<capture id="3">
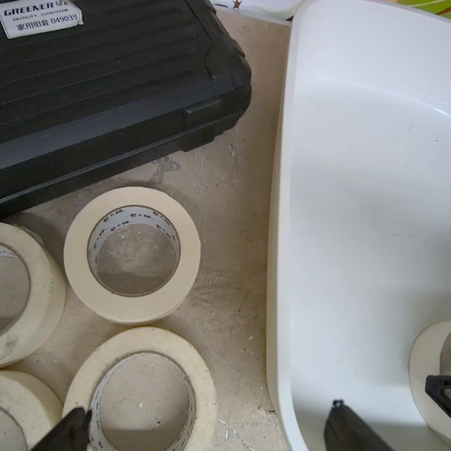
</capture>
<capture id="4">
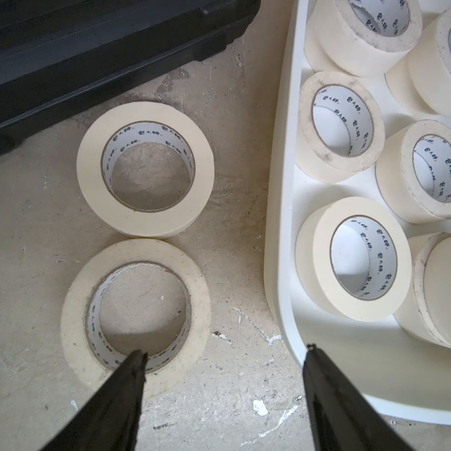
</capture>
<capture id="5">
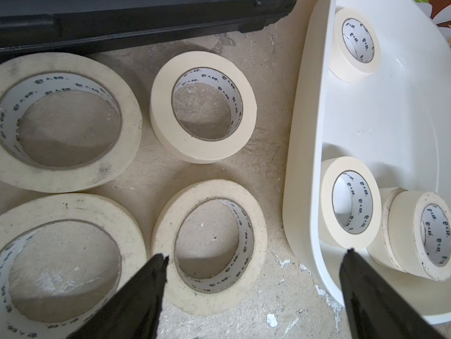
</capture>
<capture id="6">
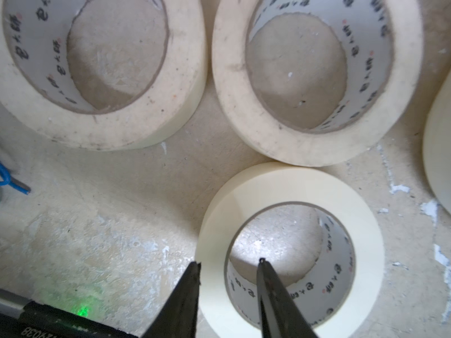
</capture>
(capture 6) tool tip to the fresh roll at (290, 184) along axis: 3.0 cm
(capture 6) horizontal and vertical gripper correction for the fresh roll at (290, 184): Right: 3.4 cm, up: 3.0 cm
